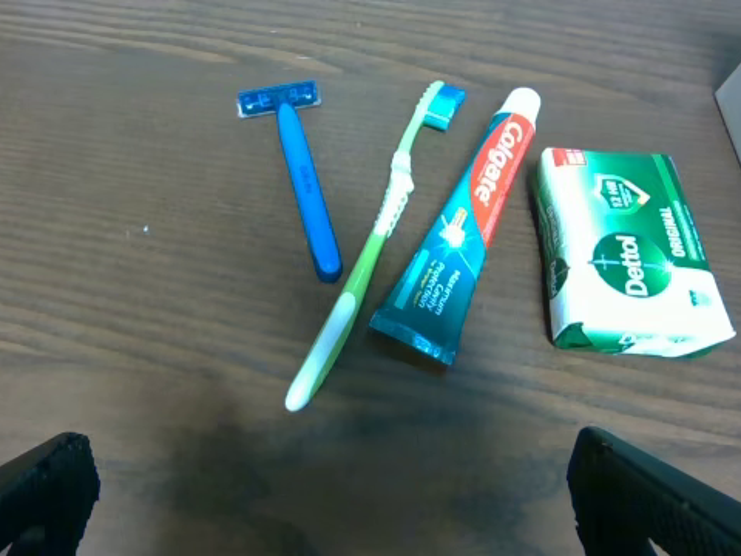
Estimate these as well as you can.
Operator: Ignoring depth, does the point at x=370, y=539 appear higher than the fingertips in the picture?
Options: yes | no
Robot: no
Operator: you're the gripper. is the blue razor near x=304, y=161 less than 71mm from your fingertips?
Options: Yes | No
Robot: No
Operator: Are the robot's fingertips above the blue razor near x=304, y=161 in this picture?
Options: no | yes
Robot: no
